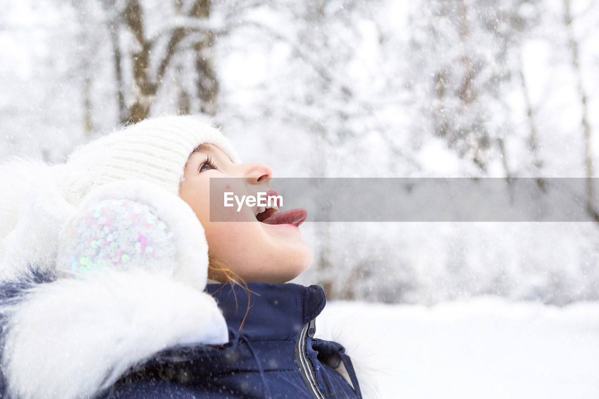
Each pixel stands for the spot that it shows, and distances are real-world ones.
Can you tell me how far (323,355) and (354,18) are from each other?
4110mm

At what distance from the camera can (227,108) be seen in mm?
3822

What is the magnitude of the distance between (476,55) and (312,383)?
4.50m

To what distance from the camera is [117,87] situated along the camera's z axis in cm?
329

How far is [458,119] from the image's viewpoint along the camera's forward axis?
4.55m

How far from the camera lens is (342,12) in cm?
434

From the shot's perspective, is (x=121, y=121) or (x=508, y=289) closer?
(x=121, y=121)

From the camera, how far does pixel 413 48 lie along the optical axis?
4496 millimetres

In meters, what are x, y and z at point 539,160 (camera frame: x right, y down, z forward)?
(2.67, -0.44, 4.38)

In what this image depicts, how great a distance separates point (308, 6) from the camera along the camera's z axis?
4.19 m

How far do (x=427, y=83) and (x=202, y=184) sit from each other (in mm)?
4202

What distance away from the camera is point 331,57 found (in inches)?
167

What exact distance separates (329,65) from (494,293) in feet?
11.3

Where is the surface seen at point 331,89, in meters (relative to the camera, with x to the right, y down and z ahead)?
(0.34, -1.17, 4.18)

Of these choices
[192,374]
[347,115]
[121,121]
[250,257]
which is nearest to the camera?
[192,374]

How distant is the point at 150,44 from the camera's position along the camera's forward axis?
3.38 metres

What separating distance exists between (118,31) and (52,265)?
3274 millimetres

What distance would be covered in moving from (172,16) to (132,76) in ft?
2.60

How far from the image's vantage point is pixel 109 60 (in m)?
3.48

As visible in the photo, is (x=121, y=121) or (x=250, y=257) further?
(x=121, y=121)

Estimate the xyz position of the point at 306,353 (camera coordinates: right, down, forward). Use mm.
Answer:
(17, 365, 935)

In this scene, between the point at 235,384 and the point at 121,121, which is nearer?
the point at 235,384

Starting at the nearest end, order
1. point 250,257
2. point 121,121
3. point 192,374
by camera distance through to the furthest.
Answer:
1. point 192,374
2. point 250,257
3. point 121,121
